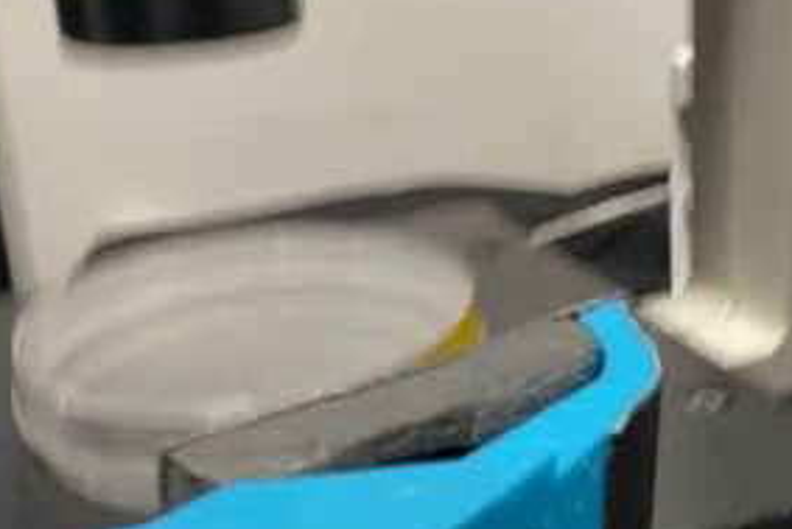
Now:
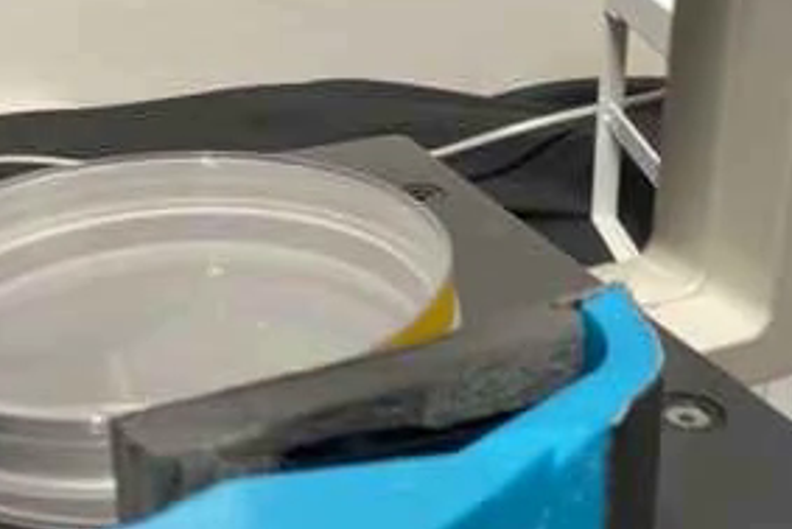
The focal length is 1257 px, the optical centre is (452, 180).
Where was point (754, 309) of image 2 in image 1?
[772, 326]
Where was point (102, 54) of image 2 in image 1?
[215, 169]
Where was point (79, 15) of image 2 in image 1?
[194, 134]
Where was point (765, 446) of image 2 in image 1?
[769, 416]
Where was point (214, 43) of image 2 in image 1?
[316, 154]
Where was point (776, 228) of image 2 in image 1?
[787, 253]
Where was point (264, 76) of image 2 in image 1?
[363, 183]
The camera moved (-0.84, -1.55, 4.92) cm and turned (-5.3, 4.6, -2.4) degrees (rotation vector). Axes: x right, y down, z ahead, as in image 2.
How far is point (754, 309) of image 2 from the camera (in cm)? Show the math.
Match in image 1: (772, 326)
Lens distortion: small
Corrected for the turn = (772, 326) rotated by (5.3, -4.6, 2.4) degrees = (661, 218)
Disparity in x = 661 - 754 = -93 px
Pixels from centre = 661 - 452 = 209 px
Depth = (focal length · move right - pixels from centre · move ahead) / disparity = (1257 · (-0.84) - 209 · 4.92) / (-93) = (-1055.88 - 1028.28) / (-93) = -2084.16 / (-93) = 22.4 cm
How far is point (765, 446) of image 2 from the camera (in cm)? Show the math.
Match in image 1: (769, 416)
Lens distortion: small
Corrected for the turn = (769, 416) rotated by (5.3, -4.6, 2.4) degrees = (653, 305)
Disparity in y = 305 - 446 = -141 px
Pixels from centre = 305 - 180 = 125 px
Depth = (focal length · move down - pixels from centre · move ahead) / disparity = (1257 · (-1.55) - 125 · 4.92) / (-141) = (-1948.35 - 615) / (-141) = -2563.35 / (-141) = 18.2 cm
